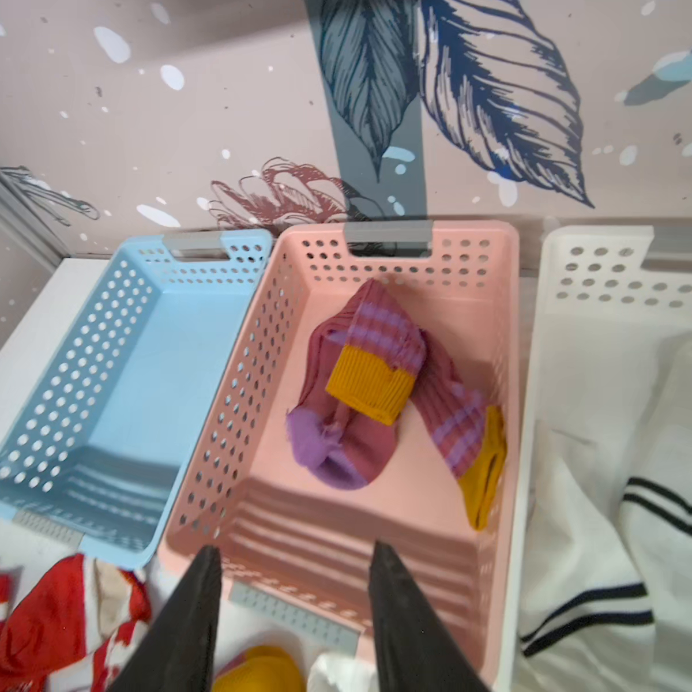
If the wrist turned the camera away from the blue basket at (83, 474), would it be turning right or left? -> Right
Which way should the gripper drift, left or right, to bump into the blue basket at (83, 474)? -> Left
